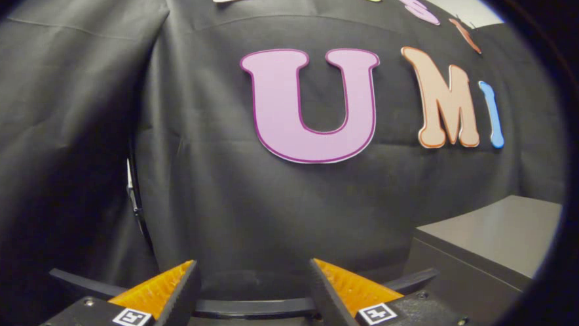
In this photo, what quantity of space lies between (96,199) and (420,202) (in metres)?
0.679

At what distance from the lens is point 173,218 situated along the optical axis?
1.153 feet

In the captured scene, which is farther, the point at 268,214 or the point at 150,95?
the point at 268,214

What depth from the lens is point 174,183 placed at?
14.42 inches

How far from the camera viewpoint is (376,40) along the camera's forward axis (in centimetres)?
42.9

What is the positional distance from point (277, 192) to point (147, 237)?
0.291 meters

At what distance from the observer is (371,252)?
1.507ft

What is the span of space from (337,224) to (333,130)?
0.768 ft

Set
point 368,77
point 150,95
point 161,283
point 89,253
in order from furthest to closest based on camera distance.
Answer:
point 368,77 > point 150,95 > point 89,253 > point 161,283

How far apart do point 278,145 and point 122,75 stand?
34.6cm

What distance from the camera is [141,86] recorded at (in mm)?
320

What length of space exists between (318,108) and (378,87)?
156 millimetres

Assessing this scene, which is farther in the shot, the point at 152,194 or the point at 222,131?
the point at 222,131

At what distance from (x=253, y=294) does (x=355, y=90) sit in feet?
1.968

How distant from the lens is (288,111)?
0.439 m

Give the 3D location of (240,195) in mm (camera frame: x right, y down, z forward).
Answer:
(-101, 78, 434)

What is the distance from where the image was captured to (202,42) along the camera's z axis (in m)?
0.400

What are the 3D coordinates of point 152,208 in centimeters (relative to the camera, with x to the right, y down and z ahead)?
(-25.1, 9.4, 33.2)

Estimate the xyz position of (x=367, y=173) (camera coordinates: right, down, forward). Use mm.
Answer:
(171, 24, 449)

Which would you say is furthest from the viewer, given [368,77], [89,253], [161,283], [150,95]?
[368,77]

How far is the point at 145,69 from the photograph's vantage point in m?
0.319

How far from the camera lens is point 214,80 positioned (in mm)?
427

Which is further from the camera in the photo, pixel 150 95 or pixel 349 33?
pixel 349 33
